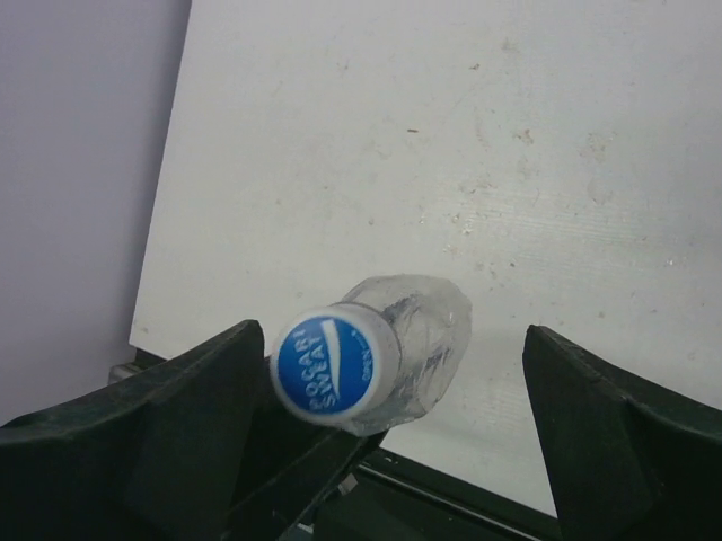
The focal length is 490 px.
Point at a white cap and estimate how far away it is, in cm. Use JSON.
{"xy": [336, 349], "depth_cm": 11.9}
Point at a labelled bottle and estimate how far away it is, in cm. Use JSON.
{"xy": [367, 354], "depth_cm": 11.8}
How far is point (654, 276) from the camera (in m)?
0.429
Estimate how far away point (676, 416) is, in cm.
7.7
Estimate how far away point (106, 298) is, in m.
0.701
